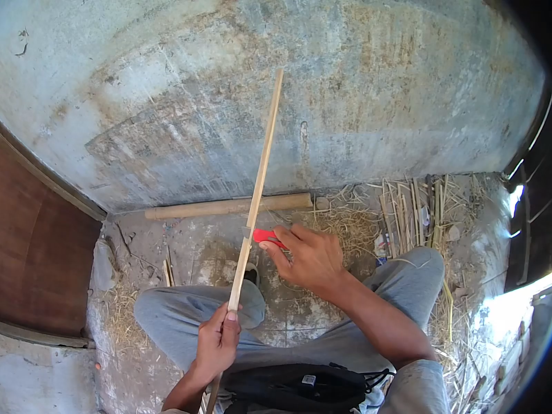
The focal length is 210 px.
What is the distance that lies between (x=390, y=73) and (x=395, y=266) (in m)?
0.511

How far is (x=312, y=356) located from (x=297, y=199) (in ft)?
2.093

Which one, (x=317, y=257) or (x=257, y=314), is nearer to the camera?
(x=317, y=257)

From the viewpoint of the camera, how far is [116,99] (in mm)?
451

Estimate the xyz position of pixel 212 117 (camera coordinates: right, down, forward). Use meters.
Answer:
(-0.189, -0.276, 0.593)

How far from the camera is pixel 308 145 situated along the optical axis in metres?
0.729

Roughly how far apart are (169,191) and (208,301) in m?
0.628

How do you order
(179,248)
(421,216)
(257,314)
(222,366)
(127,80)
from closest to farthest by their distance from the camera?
(222,366), (127,80), (257,314), (421,216), (179,248)

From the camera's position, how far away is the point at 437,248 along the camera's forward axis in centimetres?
70.2

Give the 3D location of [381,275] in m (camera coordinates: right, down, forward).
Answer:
(0.230, 0.144, 0.399)

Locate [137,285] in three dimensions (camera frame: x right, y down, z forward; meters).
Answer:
(-0.684, 0.402, 0.849)

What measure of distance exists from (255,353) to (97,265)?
1.063 meters

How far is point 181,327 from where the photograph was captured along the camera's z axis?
0.358 meters

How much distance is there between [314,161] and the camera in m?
0.808

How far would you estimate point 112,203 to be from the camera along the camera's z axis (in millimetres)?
958

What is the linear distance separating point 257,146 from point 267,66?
308 mm

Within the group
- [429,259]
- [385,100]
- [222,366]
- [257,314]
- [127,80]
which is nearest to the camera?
[222,366]

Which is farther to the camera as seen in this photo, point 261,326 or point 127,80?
point 261,326

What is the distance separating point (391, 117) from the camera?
60.2 centimetres

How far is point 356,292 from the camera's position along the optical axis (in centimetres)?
29.4

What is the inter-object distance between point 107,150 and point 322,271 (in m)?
0.854

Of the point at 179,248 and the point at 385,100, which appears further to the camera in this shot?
the point at 179,248

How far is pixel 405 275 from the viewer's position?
329 millimetres
